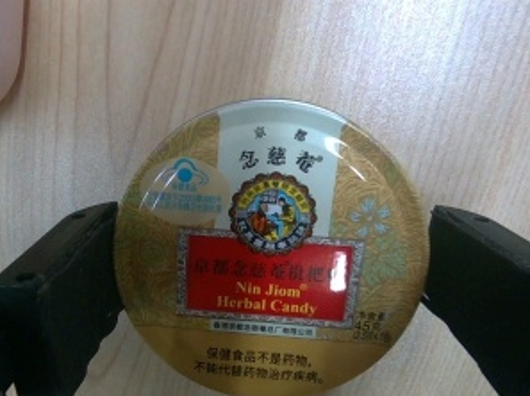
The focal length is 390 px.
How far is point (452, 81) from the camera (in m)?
0.096
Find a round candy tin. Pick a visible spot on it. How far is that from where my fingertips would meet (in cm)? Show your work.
Where the fingertips would meet: at (270, 240), depth ≈ 11.4 cm
Round candy tin: at (270, 239), depth ≈ 7.5 cm
Forward = object depth - fingertip depth = 7.5 - 11.4 = -3.9 cm
Right of the fingertips ≈ -0.3 cm
Down from the fingertips ≈ -0.2 cm
Total distance = √(forward² + right² + down²) = √((-3.9)² + (-0.3)² + (-0.2)²) = 3.9 cm
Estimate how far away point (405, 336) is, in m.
0.113
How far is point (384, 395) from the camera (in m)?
0.119
